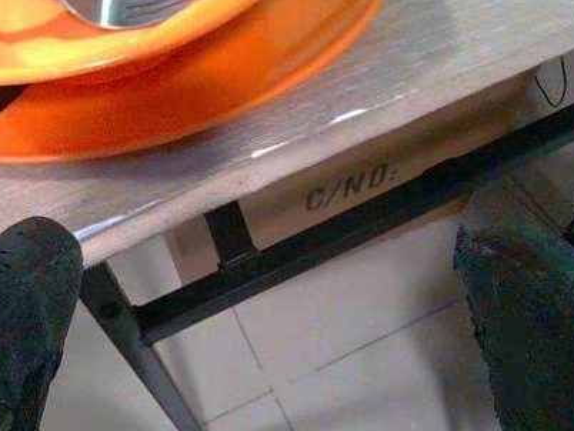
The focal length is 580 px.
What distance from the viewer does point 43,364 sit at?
0.263 ft

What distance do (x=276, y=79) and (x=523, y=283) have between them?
135 mm

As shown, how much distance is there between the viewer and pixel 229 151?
195 millimetres

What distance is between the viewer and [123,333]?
40.8 cm

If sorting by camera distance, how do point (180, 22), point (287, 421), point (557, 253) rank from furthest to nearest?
point (287, 421) → point (180, 22) → point (557, 253)

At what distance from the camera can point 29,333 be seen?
0.07 m

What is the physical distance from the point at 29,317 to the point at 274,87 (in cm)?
13.8

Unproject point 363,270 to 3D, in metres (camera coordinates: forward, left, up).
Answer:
(0.871, -0.111, -0.081)

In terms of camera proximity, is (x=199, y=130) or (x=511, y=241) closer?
(x=511, y=241)

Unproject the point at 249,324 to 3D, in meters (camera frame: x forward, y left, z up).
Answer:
(0.831, 0.055, -0.157)

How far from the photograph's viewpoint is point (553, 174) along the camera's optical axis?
923 millimetres

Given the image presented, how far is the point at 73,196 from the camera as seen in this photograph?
0.619 ft

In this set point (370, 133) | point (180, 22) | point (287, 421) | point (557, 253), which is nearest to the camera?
point (557, 253)

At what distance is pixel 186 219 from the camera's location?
0.19 meters

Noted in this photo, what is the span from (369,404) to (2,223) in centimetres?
68.6

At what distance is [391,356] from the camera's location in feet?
2.69

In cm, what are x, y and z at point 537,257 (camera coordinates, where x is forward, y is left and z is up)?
(8.1, -3.4, -0.6)

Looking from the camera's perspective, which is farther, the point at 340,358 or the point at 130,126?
the point at 340,358

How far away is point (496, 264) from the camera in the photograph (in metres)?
0.09

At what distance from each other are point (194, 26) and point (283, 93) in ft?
0.19

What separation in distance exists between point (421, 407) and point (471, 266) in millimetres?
752

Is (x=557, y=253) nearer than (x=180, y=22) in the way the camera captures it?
Yes

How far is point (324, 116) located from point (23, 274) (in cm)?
14.2
